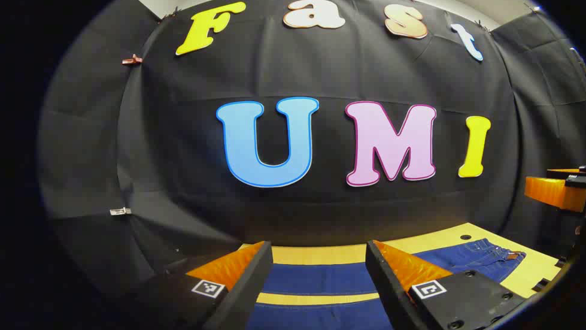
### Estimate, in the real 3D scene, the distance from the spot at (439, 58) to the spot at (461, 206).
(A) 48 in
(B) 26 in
B

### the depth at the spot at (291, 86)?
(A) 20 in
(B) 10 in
A

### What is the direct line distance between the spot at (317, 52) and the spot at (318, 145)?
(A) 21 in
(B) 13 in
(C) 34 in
B

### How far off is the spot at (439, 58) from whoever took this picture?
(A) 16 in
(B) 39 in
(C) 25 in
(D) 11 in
A

